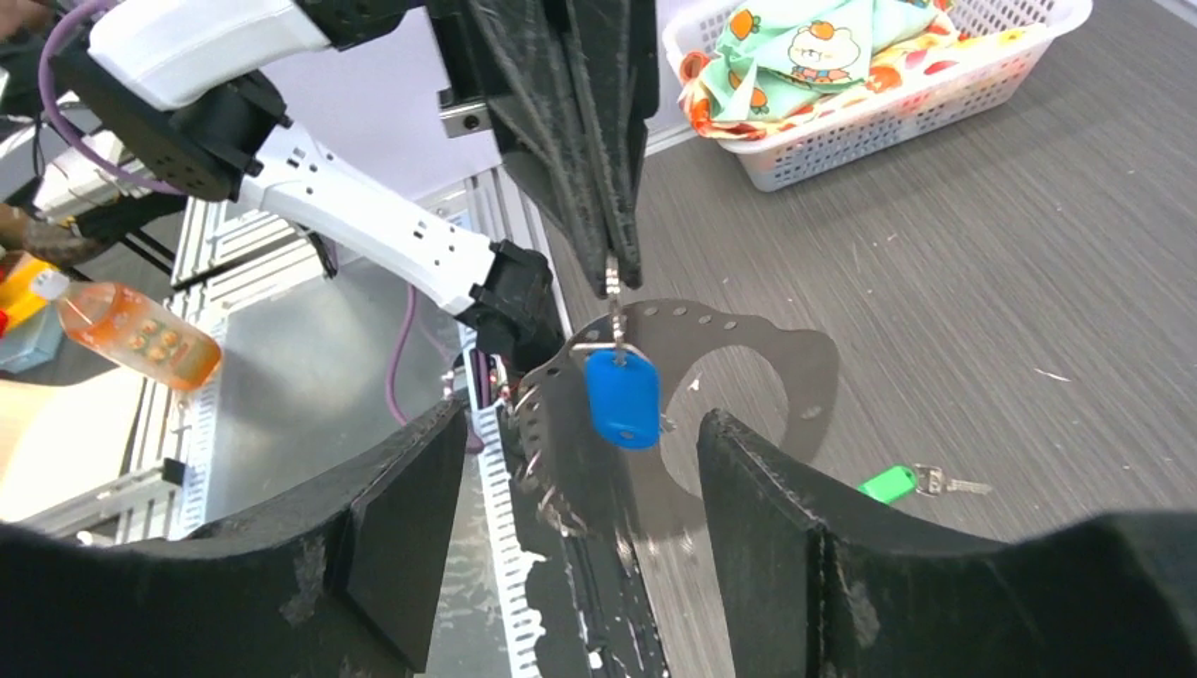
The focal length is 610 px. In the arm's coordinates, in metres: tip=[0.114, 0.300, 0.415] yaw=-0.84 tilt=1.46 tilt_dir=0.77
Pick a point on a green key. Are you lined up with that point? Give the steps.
Green key: at (895, 483)
Spot straight below the gripper: (730, 643)
Error right in the image ≈ 0.146 m
Error up in the image ≈ 0.110 m
Image right, in the arm's axes = (cos(yaw), sin(yaw)) = (cos(-0.84), sin(-0.84)) = (0.667, -0.745)
Image up, in the arm's axes = (-sin(yaw), cos(yaw)) = (0.745, 0.667)
Move = error right · image right + error up · image up = 0.146 · (0.667, -0.745) + 0.110 · (0.745, 0.667) = (0.179, -0.035) m
Target = tip + move = (0.114, 0.300) + (0.179, -0.035) = (0.293, 0.265) m
Length of the move = √(0.179² + (-0.035)²) = 0.182 m
Lined up (within 0.02 m)? 0.182 ≥ 0.02, so no
